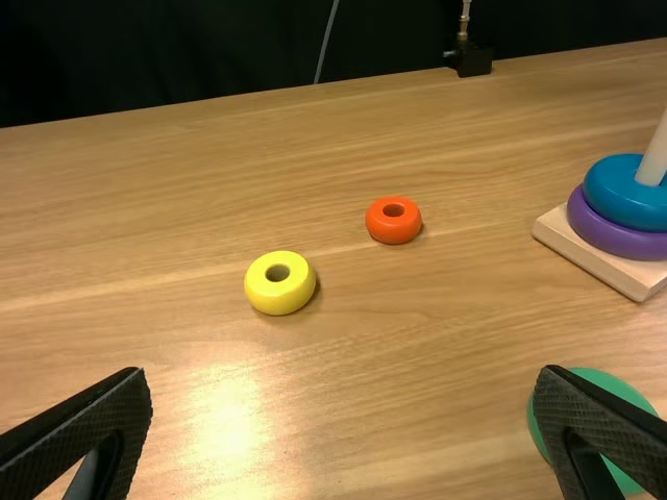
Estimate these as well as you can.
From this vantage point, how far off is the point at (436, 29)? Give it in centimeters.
68.7

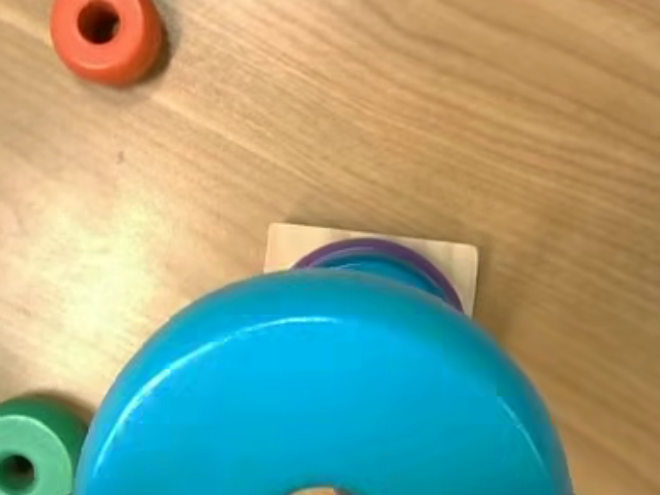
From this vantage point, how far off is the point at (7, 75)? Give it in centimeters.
28.5

